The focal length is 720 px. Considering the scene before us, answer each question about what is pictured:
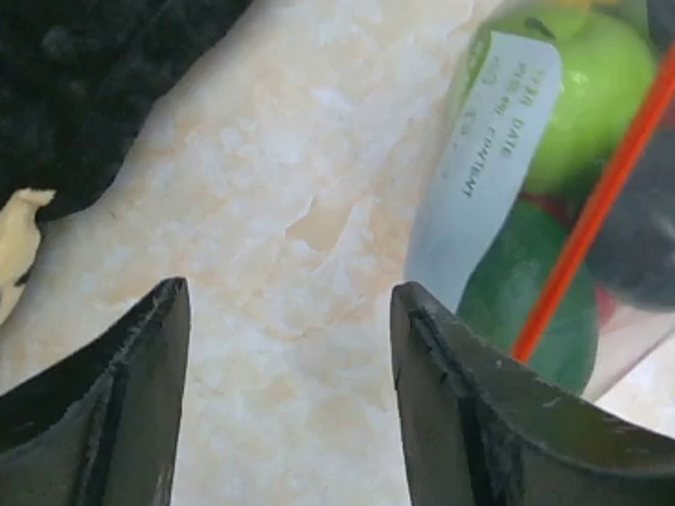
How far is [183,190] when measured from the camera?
0.440 m

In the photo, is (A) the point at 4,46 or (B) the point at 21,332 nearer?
(A) the point at 4,46

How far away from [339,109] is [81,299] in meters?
0.199

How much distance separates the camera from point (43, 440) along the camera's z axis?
0.071 m

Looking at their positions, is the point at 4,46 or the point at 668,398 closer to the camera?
the point at 4,46

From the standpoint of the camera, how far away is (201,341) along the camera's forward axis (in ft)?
1.396

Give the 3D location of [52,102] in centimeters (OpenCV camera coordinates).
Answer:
(-14.5, -7.6, 35.1)

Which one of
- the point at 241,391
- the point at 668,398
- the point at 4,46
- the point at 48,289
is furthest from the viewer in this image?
the point at 48,289

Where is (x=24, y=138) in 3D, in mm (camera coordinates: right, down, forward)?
(-157, -57, 348)

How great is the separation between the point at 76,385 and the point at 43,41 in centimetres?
29.1

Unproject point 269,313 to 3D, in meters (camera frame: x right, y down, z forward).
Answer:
(-0.040, 0.035, 0.420)

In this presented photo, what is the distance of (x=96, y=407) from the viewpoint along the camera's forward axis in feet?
0.278

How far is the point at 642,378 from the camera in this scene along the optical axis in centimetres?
37.6

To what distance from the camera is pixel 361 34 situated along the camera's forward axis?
1.411 ft

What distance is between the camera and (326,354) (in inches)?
16.14

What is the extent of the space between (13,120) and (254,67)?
0.157 metres

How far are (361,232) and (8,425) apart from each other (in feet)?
1.129

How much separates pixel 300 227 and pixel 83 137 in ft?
0.435

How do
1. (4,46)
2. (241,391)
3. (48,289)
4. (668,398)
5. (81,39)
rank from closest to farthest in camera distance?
(4,46) < (81,39) < (668,398) < (241,391) < (48,289)

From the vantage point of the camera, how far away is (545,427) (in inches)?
3.27

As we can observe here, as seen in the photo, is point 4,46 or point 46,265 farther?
point 46,265

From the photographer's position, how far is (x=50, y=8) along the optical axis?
1.069 ft

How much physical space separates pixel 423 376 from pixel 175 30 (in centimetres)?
31.6
